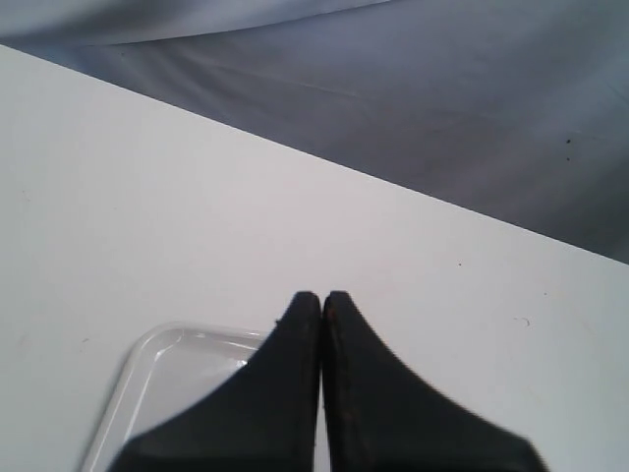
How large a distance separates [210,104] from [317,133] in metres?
0.28

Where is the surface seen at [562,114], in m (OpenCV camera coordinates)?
(0.492, -0.203, 0.969)

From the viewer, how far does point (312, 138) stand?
3.826ft

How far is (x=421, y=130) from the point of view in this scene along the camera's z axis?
1077 millimetres

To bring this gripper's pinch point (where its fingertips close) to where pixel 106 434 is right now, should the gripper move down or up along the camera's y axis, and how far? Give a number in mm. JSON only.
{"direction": "down", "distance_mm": 105}

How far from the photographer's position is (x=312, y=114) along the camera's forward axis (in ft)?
3.71

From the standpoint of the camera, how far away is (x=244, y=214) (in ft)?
1.58

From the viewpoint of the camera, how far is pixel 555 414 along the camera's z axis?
380 mm

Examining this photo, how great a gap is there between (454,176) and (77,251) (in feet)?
2.89

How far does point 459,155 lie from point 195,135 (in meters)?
0.70

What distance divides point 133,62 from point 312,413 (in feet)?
4.15

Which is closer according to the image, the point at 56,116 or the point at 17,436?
the point at 17,436

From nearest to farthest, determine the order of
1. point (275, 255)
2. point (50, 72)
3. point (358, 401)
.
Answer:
point (358, 401) → point (275, 255) → point (50, 72)

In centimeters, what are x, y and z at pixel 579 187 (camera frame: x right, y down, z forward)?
(56.4, -6.3, 104.0)

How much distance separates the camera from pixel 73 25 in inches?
45.68

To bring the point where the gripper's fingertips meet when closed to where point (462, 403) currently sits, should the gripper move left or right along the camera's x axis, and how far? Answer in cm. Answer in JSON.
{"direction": "right", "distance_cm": 11.2}

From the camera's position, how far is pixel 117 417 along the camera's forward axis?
0.32 metres

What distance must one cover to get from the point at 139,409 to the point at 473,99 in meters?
0.89

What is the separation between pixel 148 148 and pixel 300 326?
480 millimetres

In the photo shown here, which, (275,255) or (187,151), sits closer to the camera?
(275,255)

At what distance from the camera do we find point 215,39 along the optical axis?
1095 mm

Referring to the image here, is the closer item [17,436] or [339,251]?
[17,436]

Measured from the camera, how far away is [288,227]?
477 mm

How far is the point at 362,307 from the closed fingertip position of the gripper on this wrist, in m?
0.31

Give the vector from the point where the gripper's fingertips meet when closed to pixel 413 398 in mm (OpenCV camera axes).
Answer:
(13, -8, -50)

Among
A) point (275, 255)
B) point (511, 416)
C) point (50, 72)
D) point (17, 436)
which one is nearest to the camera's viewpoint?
point (17, 436)

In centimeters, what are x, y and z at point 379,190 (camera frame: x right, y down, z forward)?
(7.4, -3.0, 54.4)
